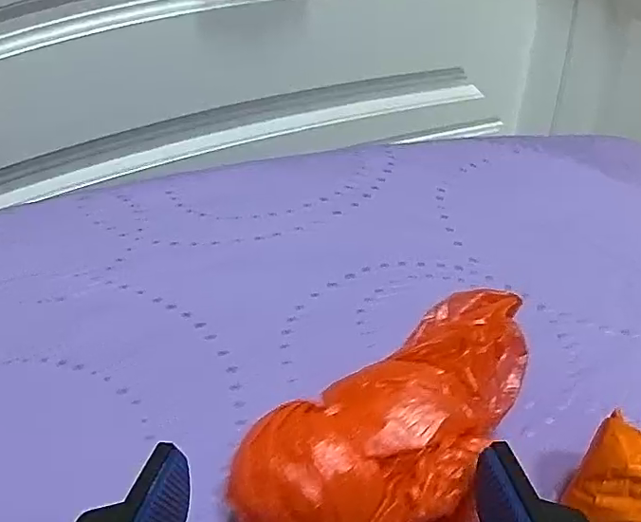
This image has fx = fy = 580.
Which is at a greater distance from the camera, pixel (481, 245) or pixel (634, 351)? pixel (481, 245)
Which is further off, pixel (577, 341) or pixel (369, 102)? pixel (369, 102)
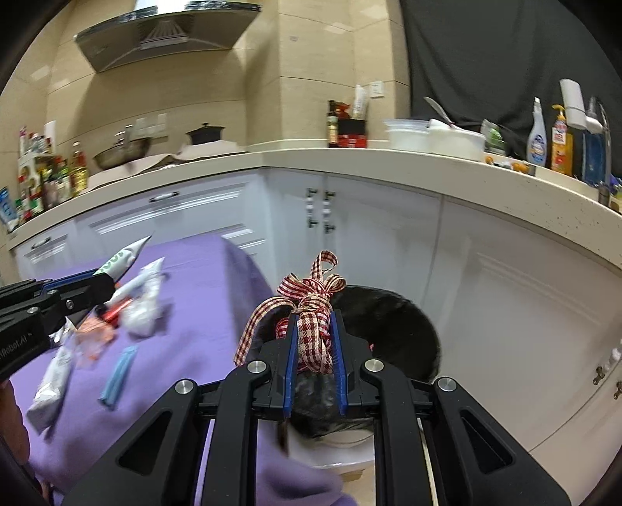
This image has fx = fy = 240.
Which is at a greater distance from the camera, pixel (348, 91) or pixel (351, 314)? pixel (348, 91)
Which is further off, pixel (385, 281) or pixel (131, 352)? pixel (385, 281)
